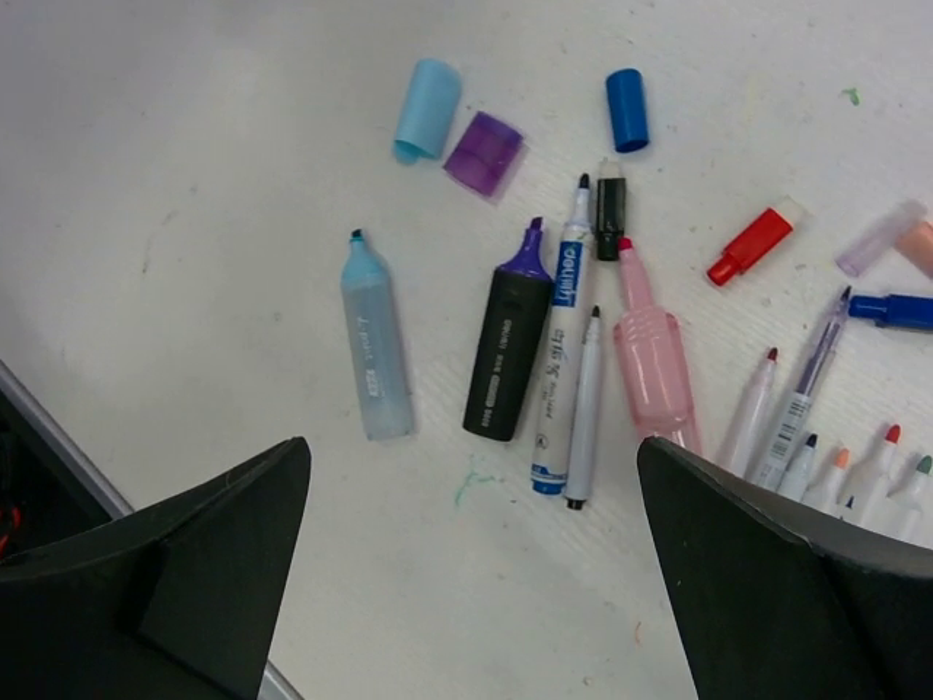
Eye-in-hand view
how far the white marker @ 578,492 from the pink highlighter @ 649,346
roughly 6.9 cm

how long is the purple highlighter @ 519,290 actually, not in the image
Approximately 9.9 cm.

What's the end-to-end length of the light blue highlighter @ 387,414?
Maybe 10.1 cm.

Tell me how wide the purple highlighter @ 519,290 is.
My estimate is 2.5 cm.

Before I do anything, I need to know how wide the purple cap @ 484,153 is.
About 2.5 cm, judging by the image.

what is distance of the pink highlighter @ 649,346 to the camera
23.2 cm from the camera.

